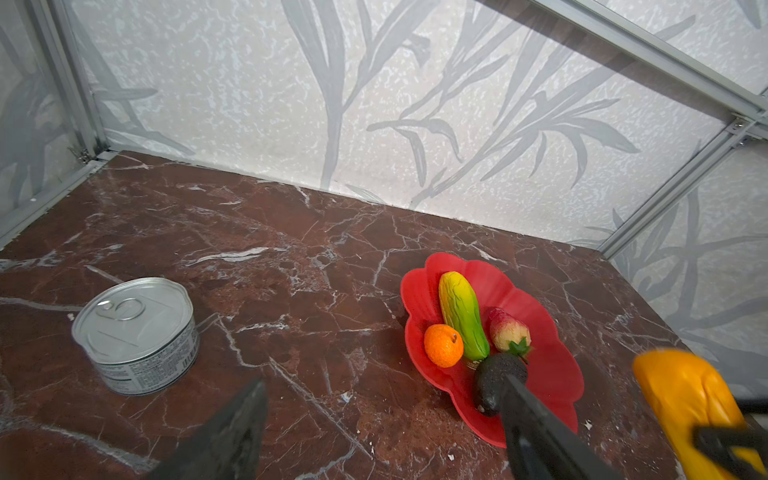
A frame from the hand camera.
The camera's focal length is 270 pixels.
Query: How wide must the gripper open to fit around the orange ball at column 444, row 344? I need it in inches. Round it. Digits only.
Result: 2
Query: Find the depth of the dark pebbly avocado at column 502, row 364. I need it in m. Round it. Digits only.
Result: 0.32
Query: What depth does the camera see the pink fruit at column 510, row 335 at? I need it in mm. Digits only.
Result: 372
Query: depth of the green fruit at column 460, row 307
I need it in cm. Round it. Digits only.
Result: 37
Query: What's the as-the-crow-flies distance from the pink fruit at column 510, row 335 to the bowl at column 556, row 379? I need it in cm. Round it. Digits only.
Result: 7
